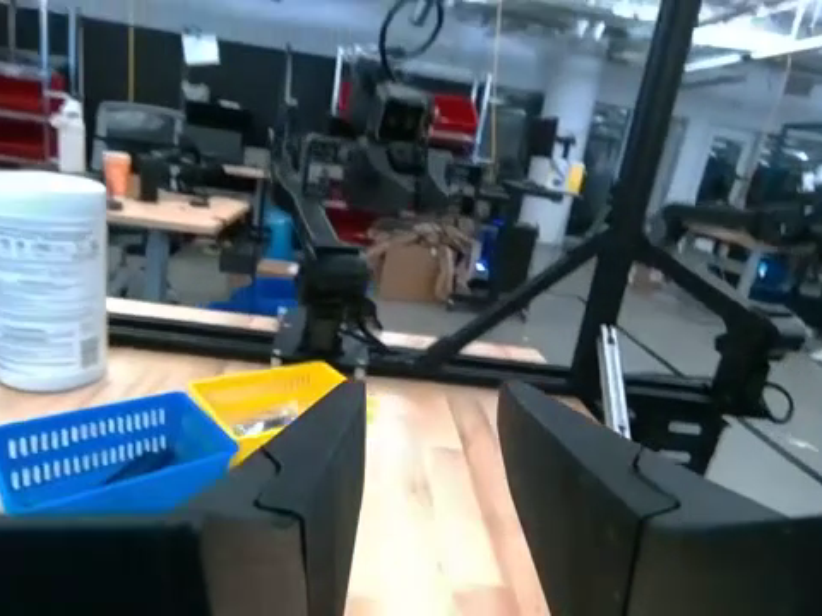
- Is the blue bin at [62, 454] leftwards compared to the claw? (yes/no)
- yes
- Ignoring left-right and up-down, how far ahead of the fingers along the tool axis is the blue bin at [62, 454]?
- Approx. 27.3cm.
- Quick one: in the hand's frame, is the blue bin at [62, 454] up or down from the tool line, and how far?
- 19.8cm down.
